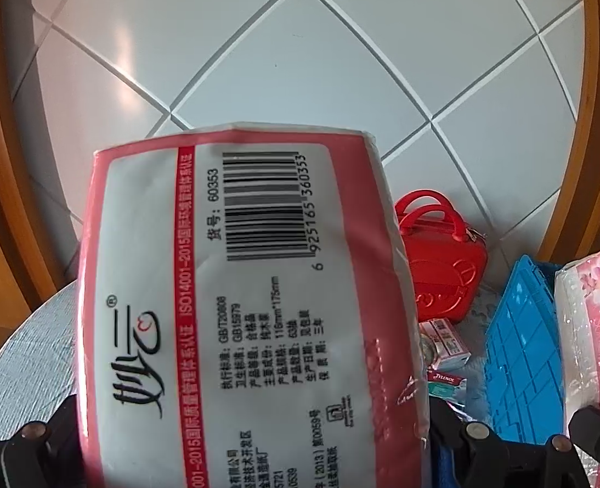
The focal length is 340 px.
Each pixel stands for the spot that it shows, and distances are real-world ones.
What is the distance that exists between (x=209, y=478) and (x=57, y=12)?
3.089 ft

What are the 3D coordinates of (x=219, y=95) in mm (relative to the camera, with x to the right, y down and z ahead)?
(-166, -329, 676)

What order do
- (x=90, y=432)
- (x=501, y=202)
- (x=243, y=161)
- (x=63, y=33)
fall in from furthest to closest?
1. (x=501, y=202)
2. (x=63, y=33)
3. (x=243, y=161)
4. (x=90, y=432)

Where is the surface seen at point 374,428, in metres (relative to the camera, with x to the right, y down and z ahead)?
(0.018, 0.041, 0.068)

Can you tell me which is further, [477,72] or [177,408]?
[477,72]

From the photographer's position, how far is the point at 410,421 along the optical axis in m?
0.07

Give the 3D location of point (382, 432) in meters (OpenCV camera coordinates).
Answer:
(0.020, 0.042, 0.067)

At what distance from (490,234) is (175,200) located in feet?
3.24

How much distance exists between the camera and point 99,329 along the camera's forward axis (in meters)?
0.07

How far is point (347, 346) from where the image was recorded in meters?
0.07

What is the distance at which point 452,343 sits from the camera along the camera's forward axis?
657 millimetres

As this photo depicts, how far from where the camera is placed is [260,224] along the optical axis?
8.0 cm

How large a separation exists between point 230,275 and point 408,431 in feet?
0.18

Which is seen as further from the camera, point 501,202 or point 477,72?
point 501,202

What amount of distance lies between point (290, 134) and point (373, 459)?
8.6cm

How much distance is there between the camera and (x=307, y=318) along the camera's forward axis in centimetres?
7.4

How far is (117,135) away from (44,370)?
58.7 centimetres

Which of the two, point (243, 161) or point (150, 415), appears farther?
point (243, 161)

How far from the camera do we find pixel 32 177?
2.392ft

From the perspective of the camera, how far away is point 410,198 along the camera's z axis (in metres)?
0.70

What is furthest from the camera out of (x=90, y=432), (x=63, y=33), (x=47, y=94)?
(x=47, y=94)

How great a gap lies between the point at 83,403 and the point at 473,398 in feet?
2.41

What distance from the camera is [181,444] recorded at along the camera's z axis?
5.9 centimetres
